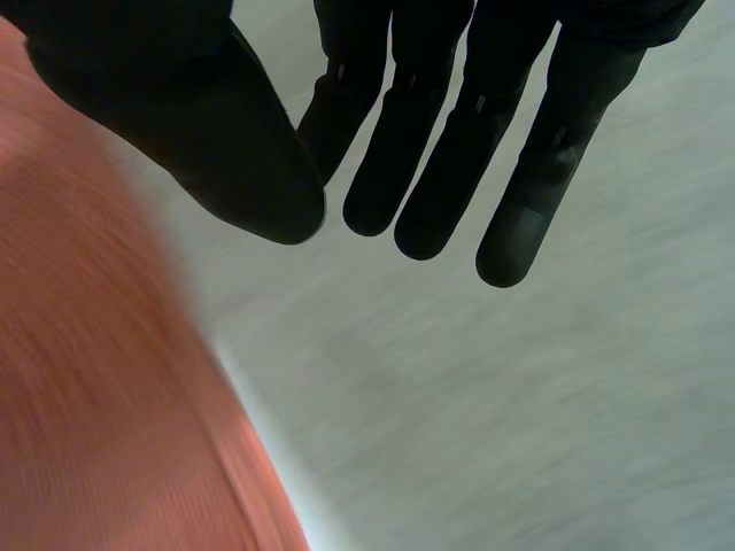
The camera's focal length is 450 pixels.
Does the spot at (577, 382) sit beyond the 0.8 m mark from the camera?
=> no
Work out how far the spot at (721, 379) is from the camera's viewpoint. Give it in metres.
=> approx. 0.509 m
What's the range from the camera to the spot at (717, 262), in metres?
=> approx. 0.502 m
